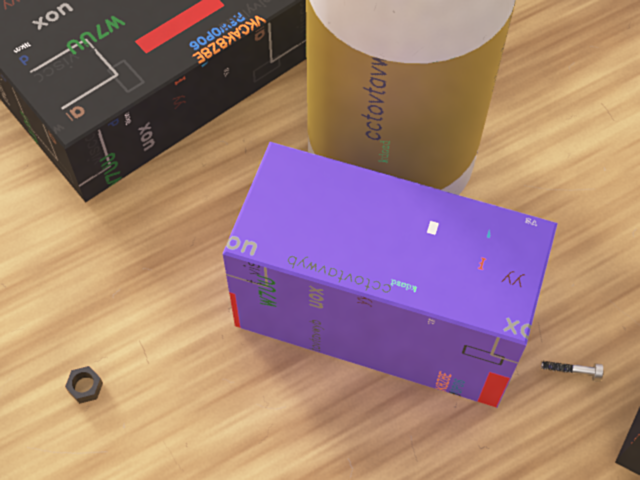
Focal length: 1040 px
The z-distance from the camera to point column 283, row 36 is 14.4 inches.
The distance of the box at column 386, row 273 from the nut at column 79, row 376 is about 4.2 inches.
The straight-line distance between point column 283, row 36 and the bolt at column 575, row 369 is 5.9 inches.
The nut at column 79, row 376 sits 12.8 inches from the camera.
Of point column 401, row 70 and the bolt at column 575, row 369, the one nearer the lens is point column 401, row 70.
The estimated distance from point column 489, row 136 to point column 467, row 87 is 3.1 inches.
